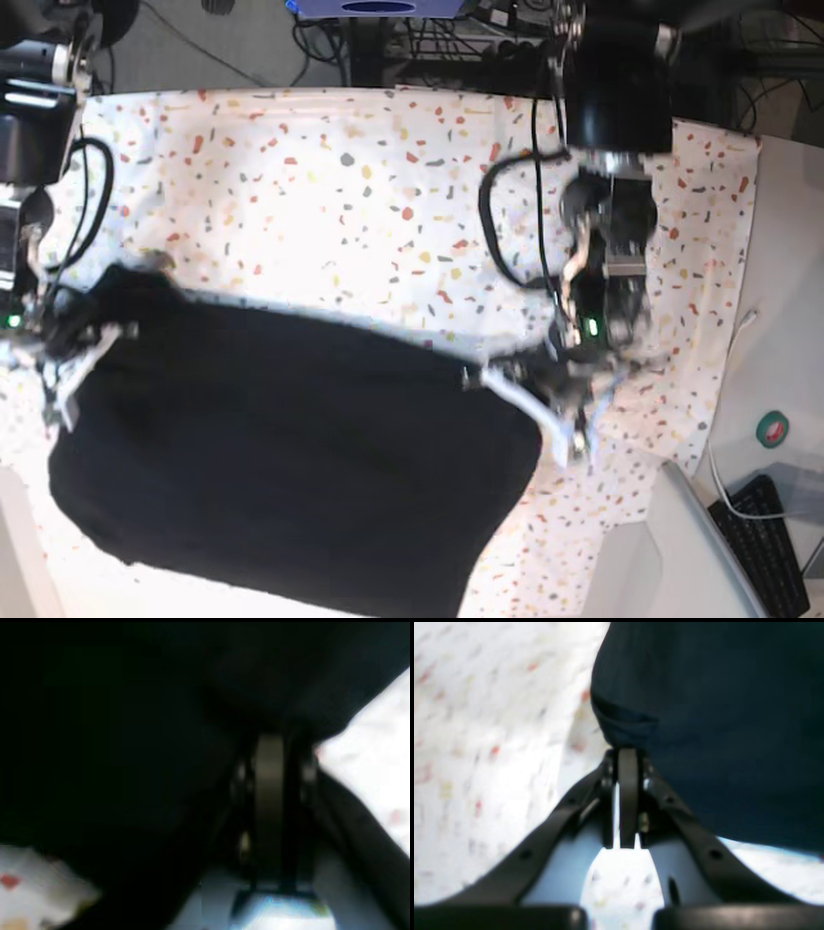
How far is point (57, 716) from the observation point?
0.179 metres

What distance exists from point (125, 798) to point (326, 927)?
0.436ft

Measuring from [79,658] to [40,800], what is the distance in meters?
0.069

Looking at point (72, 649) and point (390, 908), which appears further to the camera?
point (72, 649)

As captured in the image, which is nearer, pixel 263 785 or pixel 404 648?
pixel 263 785

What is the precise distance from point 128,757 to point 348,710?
114 mm

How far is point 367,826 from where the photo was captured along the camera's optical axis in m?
0.073

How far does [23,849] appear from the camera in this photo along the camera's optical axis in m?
0.186

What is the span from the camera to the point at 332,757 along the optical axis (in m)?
0.185

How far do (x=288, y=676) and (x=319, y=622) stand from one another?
3.2cm

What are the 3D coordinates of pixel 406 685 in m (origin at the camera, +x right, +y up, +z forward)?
(0.117, 0.054, 0.182)

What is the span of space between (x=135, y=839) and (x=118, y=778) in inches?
1.21

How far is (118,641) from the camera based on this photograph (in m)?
0.176

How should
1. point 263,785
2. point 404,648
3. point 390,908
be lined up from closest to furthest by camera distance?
point 390,908
point 263,785
point 404,648

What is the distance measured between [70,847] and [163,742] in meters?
0.067

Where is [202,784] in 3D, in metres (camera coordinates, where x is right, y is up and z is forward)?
(0.000, -0.004, 0.173)

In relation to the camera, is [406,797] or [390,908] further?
[406,797]

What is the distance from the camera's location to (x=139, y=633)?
0.575 ft

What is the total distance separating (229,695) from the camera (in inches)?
6.69

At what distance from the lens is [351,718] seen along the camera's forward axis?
0.590ft

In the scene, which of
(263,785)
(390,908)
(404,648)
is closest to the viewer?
(390,908)

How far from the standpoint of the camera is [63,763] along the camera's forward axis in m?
0.179

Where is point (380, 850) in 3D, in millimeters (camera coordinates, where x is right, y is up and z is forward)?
(36, -16, 65)
